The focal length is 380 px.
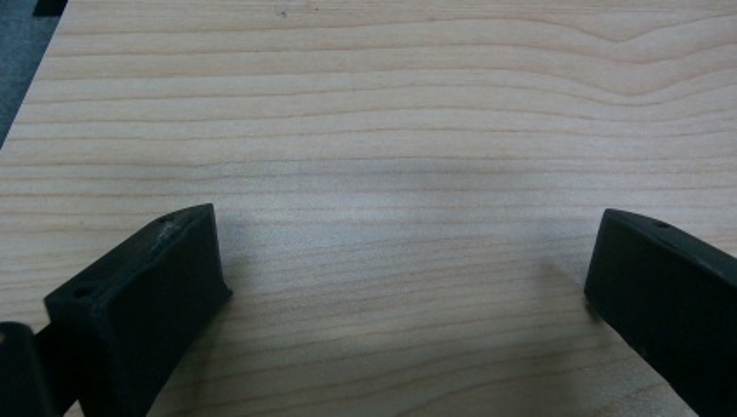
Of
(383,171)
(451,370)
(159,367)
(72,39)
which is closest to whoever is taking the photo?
(159,367)

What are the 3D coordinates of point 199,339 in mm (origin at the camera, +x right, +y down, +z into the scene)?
(-41, 32, 92)

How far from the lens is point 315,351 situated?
91 mm

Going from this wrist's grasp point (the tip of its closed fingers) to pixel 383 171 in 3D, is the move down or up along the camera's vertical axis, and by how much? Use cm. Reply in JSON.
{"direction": "up", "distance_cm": 1.9}

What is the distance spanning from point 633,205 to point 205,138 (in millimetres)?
128

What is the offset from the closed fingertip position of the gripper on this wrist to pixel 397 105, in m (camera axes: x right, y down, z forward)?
(0.000, -0.041, 0.009)

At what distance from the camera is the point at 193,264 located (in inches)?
2.84

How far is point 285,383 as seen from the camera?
0.289 feet

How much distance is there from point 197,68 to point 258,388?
0.342 ft

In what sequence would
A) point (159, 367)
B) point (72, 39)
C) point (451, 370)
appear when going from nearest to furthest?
point (159, 367), point (451, 370), point (72, 39)

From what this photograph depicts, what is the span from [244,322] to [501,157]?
0.086m

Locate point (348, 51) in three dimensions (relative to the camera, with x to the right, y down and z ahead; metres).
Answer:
(-0.007, -0.055, 0.132)

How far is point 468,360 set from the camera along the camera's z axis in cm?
9.0

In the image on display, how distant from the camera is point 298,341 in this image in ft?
0.302

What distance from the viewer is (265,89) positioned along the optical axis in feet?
0.409

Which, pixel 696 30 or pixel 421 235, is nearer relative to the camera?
pixel 421 235

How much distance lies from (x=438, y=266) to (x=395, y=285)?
0.042ft

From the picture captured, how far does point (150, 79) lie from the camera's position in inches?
4.98

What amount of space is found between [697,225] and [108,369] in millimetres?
140

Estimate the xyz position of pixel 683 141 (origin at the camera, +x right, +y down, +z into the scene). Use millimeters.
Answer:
(98, -21, 116)

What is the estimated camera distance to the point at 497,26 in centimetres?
13.7

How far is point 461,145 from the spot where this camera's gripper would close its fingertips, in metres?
0.033

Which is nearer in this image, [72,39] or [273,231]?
[273,231]

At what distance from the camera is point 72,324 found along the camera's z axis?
5.2cm

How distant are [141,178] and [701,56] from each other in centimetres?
18.9

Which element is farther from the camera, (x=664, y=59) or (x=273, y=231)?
(x=664, y=59)

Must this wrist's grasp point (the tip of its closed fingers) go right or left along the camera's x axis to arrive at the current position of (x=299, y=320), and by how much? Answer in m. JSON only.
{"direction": "left", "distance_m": 0.027}
